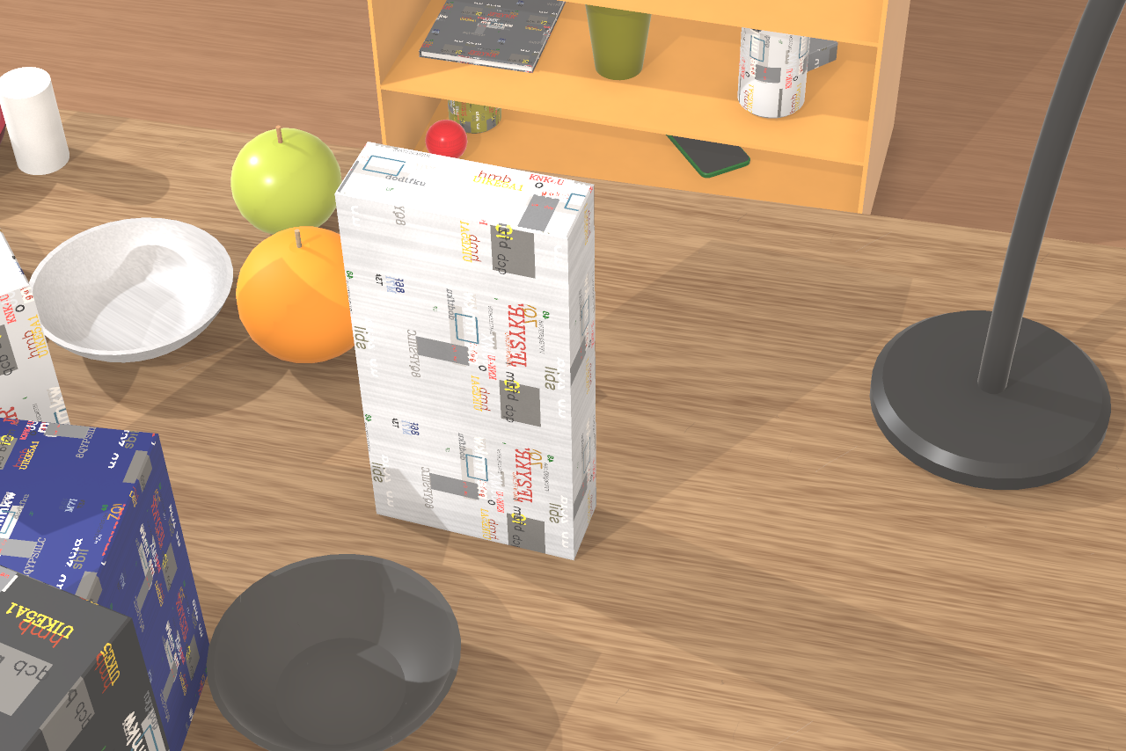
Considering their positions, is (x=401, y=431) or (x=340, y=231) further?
(x=401, y=431)

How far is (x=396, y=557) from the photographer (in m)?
0.88

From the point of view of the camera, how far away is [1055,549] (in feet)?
2.86

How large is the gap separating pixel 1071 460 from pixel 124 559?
0.45 m

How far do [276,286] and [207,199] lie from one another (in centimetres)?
16.2

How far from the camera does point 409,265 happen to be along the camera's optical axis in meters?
0.77

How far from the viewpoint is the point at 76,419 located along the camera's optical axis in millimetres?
943

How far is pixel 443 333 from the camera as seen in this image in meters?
0.79

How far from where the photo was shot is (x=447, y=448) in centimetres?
84.5

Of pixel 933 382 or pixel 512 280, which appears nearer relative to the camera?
pixel 512 280

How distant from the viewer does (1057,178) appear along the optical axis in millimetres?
827

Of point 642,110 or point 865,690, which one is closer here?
point 865,690

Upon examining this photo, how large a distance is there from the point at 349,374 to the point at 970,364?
0.31 meters

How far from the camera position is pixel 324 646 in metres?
0.83

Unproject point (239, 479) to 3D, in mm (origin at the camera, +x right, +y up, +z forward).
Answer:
(-156, -50, 912)

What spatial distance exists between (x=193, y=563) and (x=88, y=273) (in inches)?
8.14

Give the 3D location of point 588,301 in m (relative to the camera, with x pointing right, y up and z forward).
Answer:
(0.010, 0.031, 0.791)

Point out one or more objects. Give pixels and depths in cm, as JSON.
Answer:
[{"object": "box", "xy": [474, 344], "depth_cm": 79.2}]
